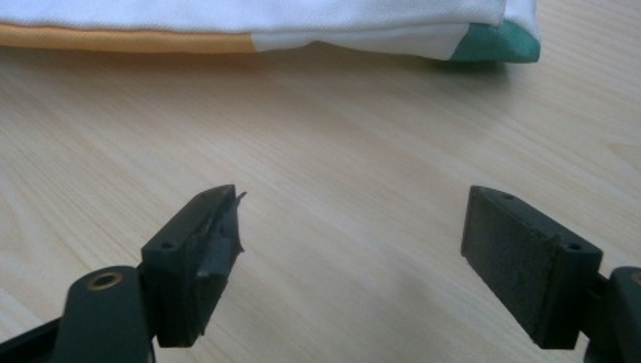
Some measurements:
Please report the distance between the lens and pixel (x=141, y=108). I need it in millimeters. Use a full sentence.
Pixel (x=141, y=108) has a depth from the camera of 164 mm.
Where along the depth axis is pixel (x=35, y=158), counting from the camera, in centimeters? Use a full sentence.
Relative to the camera, pixel (x=35, y=158) sits at a depth of 14.9 cm.
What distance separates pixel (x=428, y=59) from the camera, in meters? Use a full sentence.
The depth of pixel (x=428, y=59) is 0.186 m.
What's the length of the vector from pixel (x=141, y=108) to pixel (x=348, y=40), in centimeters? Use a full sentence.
The vector from pixel (x=141, y=108) to pixel (x=348, y=40) has a length of 10.8 cm.
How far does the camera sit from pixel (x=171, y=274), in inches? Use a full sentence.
The range from the camera to pixel (x=171, y=274) is 2.7 in.
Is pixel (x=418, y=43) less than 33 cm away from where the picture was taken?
yes
